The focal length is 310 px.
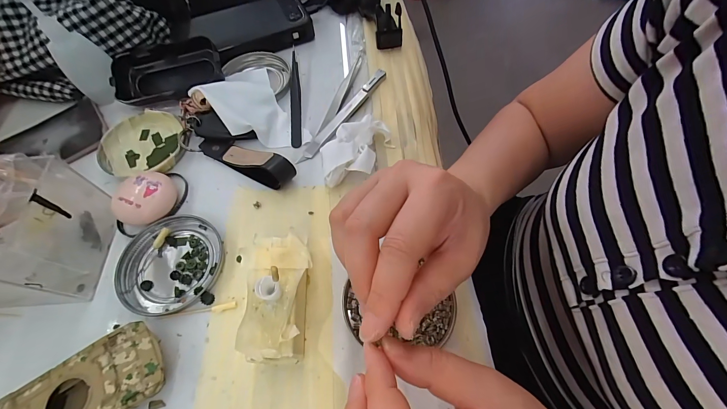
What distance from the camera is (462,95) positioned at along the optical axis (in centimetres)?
158.9

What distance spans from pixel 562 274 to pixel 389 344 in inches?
6.78

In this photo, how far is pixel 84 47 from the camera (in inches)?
11.79

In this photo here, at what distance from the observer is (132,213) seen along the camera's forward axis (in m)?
0.249

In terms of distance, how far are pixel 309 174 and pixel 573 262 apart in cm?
22.4

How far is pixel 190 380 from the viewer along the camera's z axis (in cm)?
21.0

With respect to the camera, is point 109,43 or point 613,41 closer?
point 613,41

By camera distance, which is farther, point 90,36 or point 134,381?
point 90,36

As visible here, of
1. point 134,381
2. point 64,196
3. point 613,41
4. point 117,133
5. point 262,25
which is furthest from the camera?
point 262,25

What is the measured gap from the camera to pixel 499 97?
1.693 meters

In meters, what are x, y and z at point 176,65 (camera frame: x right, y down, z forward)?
(-0.204, -0.152, 0.335)

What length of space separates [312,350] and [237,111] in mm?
226

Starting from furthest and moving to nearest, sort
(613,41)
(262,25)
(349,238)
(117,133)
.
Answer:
1. (262,25)
2. (117,133)
3. (613,41)
4. (349,238)

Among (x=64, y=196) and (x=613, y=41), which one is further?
(x=64, y=196)

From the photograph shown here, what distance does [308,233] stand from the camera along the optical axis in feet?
0.842

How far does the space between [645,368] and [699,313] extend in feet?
0.144

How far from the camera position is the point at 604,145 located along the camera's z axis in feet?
0.704

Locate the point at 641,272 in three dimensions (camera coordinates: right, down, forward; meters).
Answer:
(0.167, 0.041, 0.184)

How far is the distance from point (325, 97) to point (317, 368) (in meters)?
0.258

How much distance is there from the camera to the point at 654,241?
0.179 m

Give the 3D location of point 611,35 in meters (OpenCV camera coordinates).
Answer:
(0.182, -0.124, 0.225)

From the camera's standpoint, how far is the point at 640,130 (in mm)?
190

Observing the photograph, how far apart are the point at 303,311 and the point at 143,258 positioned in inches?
5.49
